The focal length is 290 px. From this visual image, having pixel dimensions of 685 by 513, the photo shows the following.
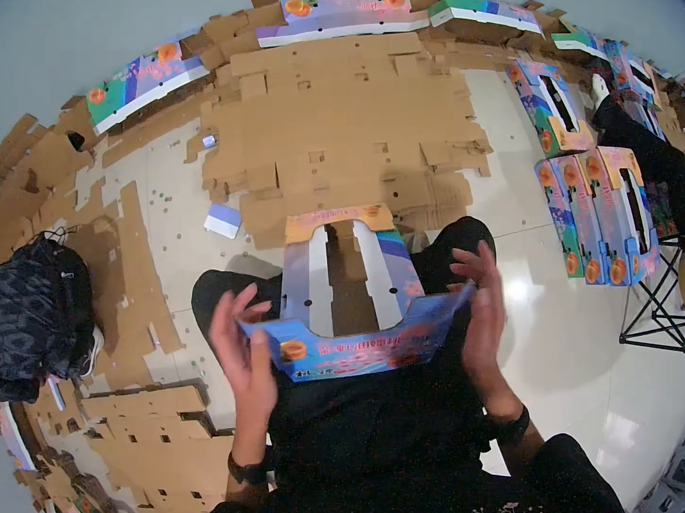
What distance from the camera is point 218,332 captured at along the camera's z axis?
30.3 cm

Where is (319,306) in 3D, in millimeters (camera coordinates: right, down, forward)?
(-39, 84, 481)

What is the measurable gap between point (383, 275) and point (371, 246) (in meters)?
0.085

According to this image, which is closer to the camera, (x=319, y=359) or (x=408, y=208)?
(x=319, y=359)

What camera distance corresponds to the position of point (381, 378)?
17.55 inches

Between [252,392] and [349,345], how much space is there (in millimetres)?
144

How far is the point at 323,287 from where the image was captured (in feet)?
1.692

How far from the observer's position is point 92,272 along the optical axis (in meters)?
0.745

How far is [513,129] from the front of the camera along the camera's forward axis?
0.826 meters

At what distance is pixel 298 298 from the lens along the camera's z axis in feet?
1.652

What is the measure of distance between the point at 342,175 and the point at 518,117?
721mm

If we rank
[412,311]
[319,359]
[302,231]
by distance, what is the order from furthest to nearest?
[302,231]
[319,359]
[412,311]

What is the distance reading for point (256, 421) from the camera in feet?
0.995

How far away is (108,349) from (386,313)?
0.950 meters

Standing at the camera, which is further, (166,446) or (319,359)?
(166,446)

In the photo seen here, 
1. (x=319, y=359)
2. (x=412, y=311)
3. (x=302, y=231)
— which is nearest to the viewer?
(x=412, y=311)

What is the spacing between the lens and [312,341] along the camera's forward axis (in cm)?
36.2

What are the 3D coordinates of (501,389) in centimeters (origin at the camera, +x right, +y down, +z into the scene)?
(21.3, 17.2, 31.2)

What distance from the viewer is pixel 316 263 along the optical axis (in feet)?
1.858

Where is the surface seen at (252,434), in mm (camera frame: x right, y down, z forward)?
(-113, 222, 303)

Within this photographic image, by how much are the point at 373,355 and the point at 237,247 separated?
1.767 feet

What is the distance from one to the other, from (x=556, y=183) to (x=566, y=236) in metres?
0.175
